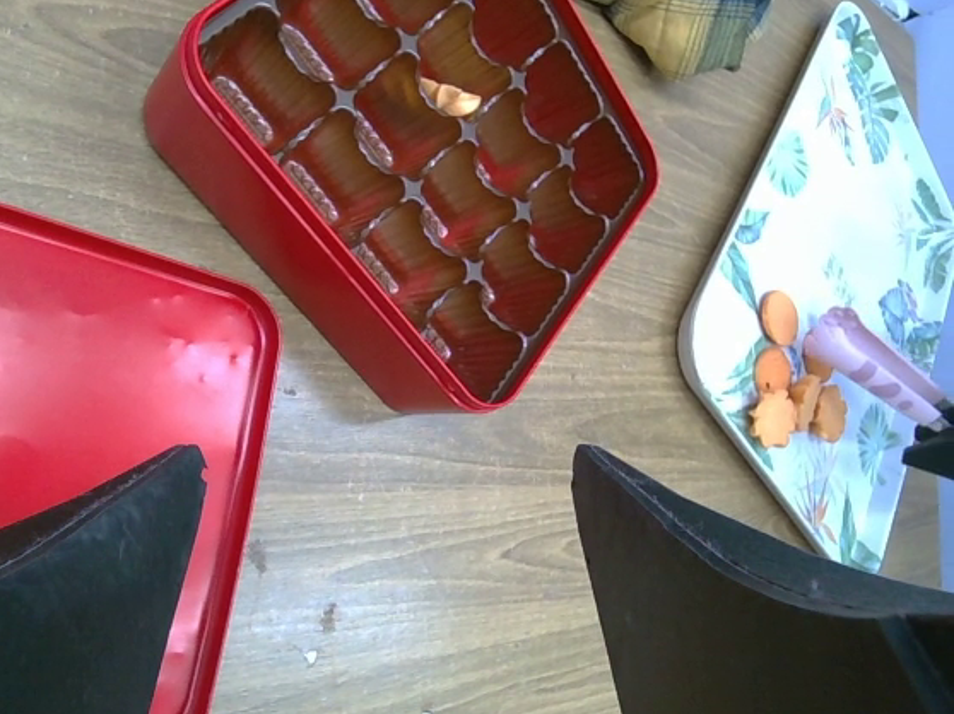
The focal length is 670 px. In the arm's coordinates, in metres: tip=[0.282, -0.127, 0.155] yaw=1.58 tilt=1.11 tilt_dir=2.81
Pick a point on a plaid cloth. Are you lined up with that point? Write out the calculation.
Plaid cloth: pixel (693, 11)
Going straight down, the gripper lands at: (198, 462)
Offset right in the image ≈ 0.269 m
Offset up in the image ≈ 0.271 m
Image right, in the arm's axes = (cos(yaw), sin(yaw)) = (cos(1.58), sin(1.58)) = (-0.009, 1.000)
Image up, in the arm's axes = (-sin(yaw), cos(yaw)) = (-1.000, -0.009)
Move = offset right × image right + offset up × image up = 0.269 × (-0.009, 1.000) + 0.271 × (-1.000, -0.009) = (-0.273, 0.267) m
New position = tip + move = (0.282, -0.127) + (-0.273, 0.267) = (0.009, 0.140) m
Length of the move = √((-0.273)² + 0.267²) = 0.382 m
Lined up (within 0.02 m)? 0.382 ≥ 0.02, so no
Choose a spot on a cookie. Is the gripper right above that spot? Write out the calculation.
Cookie: pixel (777, 308)
Going straight down, the gripper lands at: (198, 462)
Offset right in the image ≈ 0.414 m
Offset up in the image ≈ 0.113 m
Image right, in the arm's axes = (cos(yaw), sin(yaw)) = (cos(1.58), sin(1.58)) = (-0.009, 1.000)
Image up, in the arm's axes = (-sin(yaw), cos(yaw)) = (-1.000, -0.009)
Move = offset right × image right + offset up × image up = 0.414 × (-0.009, 1.000) + 0.113 × (-1.000, -0.009) = (-0.117, 0.413) m
New position = tip + move = (0.282, -0.127) + (-0.117, 0.413) = (0.165, 0.286) m
Length of the move = √((-0.117)² + 0.413²) = 0.429 m
Lined up (within 0.02 m)? 0.429 ≥ 0.02, so no
